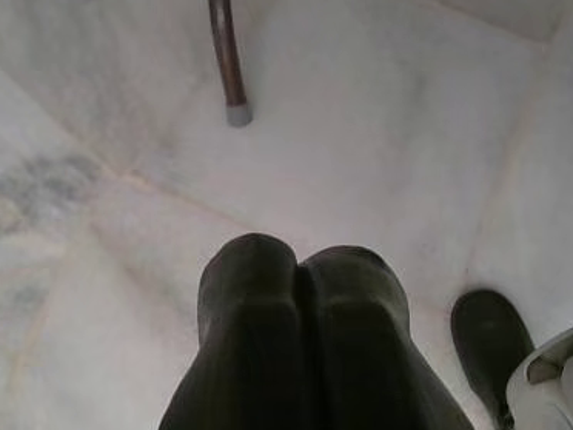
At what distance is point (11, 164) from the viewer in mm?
699

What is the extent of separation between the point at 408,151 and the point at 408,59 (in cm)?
9.2

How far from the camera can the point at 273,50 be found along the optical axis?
660 mm

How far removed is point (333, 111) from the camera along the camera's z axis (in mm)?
649

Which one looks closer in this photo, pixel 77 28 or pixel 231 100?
pixel 231 100

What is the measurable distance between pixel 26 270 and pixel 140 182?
16.8 centimetres

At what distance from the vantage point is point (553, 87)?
2.053 ft

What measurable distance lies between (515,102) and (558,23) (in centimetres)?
8.4

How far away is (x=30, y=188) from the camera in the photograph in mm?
695

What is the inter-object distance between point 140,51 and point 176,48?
0.132 feet

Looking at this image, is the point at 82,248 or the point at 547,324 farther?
the point at 82,248

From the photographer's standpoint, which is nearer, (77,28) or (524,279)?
(524,279)

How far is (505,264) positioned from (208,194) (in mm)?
307

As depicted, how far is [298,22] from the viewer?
65.8cm

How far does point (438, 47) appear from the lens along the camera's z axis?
64.0cm

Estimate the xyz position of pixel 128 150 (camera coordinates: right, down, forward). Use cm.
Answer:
(-17.2, -7.0, 67.8)

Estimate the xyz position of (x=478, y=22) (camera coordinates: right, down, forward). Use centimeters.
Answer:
(18.7, -18.9, 63.7)

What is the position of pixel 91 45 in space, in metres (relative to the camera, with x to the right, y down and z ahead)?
(-0.216, -0.186, 0.689)

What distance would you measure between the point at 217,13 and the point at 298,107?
0.429 ft

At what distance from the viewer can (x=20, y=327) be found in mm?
692

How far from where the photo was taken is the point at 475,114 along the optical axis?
633mm
